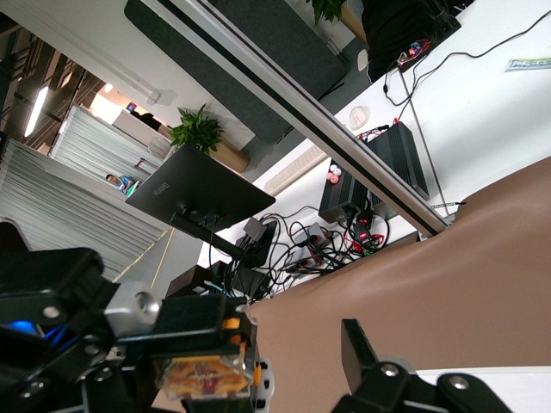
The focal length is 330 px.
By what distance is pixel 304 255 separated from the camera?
0.900m

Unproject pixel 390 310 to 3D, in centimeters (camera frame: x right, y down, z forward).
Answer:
(22.1, 20.0, 64.9)

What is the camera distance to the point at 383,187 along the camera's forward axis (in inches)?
21.85

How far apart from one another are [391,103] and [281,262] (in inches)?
23.63

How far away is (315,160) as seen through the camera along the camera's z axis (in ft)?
3.870

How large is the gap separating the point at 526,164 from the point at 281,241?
0.697 meters

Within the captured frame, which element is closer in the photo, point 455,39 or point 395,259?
point 395,259

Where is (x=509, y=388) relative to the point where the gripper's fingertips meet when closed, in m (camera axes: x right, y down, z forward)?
(0.239, 0.119, 0.162)

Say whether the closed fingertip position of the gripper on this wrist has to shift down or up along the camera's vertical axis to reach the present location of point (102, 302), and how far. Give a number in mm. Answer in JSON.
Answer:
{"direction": "up", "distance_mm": 19}

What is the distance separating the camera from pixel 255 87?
44.4cm

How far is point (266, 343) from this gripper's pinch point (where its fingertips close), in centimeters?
79.0

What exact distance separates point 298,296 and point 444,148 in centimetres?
51.3

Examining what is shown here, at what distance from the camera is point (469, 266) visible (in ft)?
1.881

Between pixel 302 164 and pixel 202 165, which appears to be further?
pixel 302 164

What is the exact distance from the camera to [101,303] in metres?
0.140

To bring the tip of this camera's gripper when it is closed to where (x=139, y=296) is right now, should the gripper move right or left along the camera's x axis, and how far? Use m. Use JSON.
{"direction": "left", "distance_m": 0.049}

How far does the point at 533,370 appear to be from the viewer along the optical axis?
0.323 meters

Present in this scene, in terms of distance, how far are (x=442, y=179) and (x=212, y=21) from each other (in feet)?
1.882

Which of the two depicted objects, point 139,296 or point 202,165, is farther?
point 202,165

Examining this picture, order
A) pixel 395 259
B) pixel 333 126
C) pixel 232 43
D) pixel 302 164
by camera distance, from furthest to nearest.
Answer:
pixel 302 164 > pixel 395 259 > pixel 333 126 > pixel 232 43

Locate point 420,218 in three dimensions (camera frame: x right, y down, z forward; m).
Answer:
(0.260, 0.019, 0.604)

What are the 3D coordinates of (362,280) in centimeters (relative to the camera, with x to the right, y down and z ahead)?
(18.7, 16.0, 73.8)

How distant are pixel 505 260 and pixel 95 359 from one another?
59.9cm

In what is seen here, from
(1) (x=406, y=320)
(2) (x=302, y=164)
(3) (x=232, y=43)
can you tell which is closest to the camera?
(3) (x=232, y=43)

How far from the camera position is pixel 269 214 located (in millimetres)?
1267

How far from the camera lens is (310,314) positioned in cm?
81.7

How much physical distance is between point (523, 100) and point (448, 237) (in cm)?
33.2
